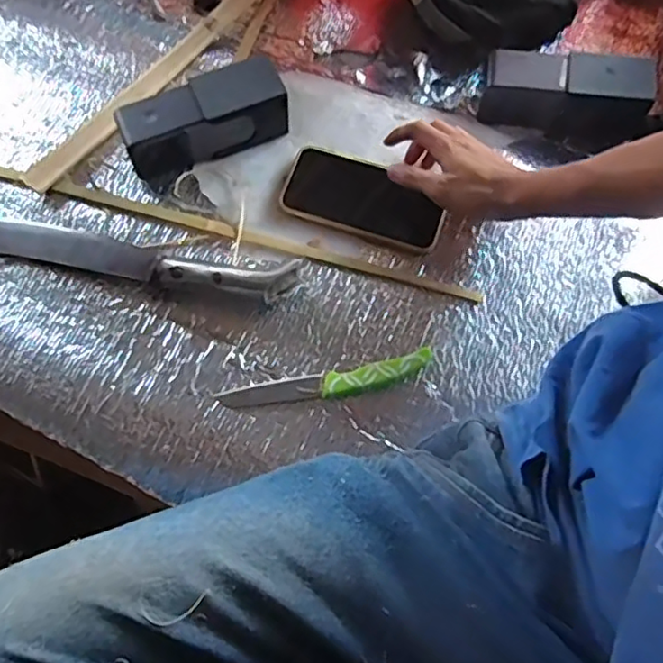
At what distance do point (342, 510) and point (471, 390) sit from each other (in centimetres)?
19.4

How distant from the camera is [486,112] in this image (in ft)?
2.081

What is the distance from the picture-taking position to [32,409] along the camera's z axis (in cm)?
50.2

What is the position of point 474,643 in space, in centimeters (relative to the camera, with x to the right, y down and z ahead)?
(7.8, 17.2, 33.4)

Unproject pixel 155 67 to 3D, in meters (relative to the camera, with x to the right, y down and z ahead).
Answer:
(-0.183, -0.274, 0.627)

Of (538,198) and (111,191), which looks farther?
(111,191)

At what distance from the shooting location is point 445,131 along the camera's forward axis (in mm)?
554

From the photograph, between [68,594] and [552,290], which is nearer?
[68,594]

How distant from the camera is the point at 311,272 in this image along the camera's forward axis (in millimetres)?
557

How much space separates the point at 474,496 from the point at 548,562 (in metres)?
0.055

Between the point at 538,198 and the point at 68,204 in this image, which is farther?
the point at 68,204

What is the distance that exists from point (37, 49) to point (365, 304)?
44.8cm

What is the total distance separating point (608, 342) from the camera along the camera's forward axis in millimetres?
376

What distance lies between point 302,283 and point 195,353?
0.115 meters

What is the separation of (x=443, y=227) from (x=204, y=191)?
22.9cm

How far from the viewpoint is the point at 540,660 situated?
12.58 inches

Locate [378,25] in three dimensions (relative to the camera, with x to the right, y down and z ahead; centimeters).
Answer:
(5.1, -34.1, 69.5)

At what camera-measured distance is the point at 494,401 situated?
0.521 m

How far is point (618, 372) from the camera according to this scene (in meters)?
0.361

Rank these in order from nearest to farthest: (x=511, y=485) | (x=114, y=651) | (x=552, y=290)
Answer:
1. (x=114, y=651)
2. (x=511, y=485)
3. (x=552, y=290)

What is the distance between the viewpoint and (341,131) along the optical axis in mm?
617

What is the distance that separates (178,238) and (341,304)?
16.6 centimetres

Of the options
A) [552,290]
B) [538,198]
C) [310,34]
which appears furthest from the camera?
[310,34]
